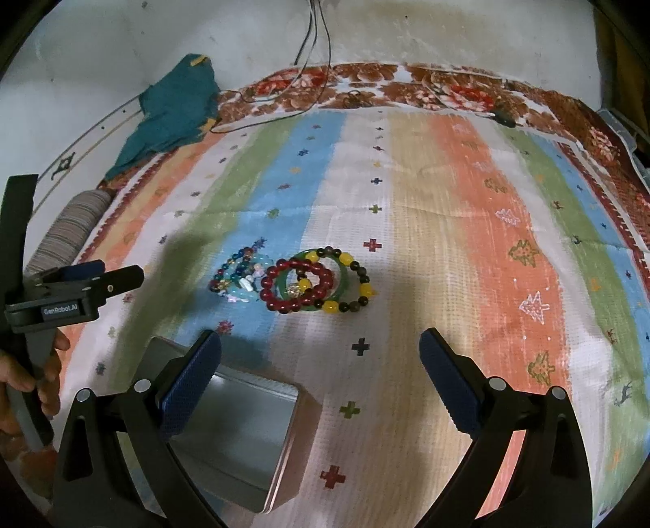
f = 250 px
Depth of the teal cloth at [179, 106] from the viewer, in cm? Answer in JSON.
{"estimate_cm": 64.8}
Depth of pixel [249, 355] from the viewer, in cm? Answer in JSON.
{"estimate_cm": 21.9}
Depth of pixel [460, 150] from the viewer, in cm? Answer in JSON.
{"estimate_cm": 37.4}
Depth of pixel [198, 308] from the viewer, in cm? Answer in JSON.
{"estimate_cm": 25.8}
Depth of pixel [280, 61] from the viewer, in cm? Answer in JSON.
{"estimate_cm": 70.5}
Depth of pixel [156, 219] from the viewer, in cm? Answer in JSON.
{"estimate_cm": 39.0}
